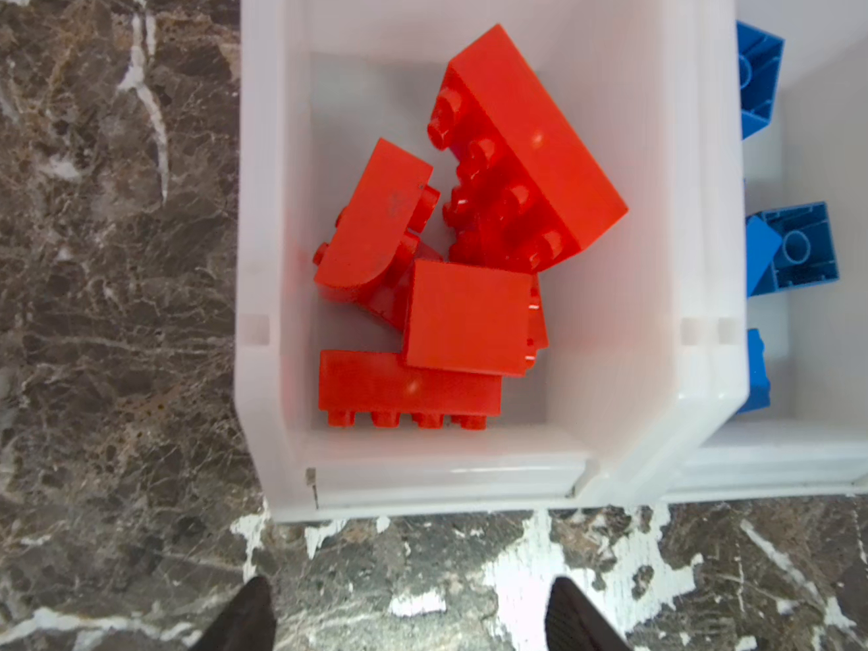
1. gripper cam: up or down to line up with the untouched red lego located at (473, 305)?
Up
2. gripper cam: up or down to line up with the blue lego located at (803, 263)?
Up
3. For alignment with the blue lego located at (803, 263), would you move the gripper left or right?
Right
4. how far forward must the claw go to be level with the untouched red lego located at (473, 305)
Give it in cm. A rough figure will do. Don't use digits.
Seven centimetres
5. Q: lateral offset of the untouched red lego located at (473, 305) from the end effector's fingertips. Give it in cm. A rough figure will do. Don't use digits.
Right by two centimetres
